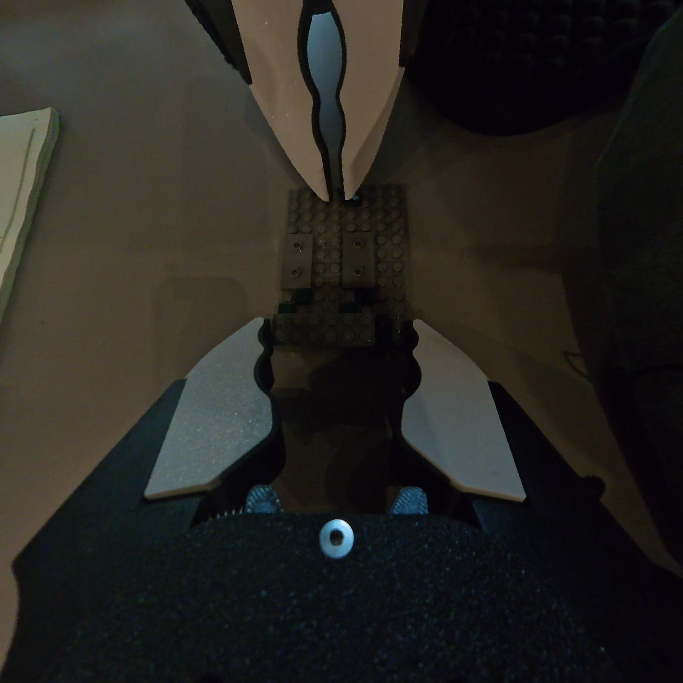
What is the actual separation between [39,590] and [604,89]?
0.946 ft

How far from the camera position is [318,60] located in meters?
0.194

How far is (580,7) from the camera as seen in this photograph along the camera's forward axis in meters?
0.158

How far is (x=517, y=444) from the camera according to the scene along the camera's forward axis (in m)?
0.071

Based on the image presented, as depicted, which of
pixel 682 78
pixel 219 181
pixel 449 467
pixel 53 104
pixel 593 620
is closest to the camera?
pixel 593 620

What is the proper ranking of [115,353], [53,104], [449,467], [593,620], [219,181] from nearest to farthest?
[593,620], [449,467], [115,353], [219,181], [53,104]

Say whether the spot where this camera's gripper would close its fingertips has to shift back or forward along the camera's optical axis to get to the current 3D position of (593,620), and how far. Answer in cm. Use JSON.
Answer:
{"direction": "back", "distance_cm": 10.0}

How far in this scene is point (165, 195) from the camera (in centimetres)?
18.0

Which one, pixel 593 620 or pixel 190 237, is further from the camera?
pixel 190 237

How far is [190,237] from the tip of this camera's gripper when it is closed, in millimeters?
108

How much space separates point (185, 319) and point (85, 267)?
0.249 feet

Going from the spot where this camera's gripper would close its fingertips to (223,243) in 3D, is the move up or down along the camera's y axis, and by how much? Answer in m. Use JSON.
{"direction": "up", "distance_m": 0.048}

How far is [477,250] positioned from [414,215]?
1.54 inches

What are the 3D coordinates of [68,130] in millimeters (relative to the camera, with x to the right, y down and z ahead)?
(-191, -148, 200)

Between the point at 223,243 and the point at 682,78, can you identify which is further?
the point at 223,243

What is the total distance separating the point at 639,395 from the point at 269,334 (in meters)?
0.149

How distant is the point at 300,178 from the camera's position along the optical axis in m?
0.174

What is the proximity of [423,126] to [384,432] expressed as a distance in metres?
0.181

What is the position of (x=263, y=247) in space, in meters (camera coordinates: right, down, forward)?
(-0.045, -0.054, 0.166)

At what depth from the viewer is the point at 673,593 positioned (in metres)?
0.107

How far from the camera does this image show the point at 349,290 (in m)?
0.148

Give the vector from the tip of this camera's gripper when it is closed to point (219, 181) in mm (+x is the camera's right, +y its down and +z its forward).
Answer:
(-75, -90, 35)

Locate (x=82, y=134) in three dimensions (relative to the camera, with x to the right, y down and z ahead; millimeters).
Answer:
(-179, -143, 198)

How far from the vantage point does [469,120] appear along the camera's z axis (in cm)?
16.6

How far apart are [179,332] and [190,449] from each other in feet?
0.358

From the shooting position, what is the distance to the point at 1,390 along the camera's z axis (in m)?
0.159
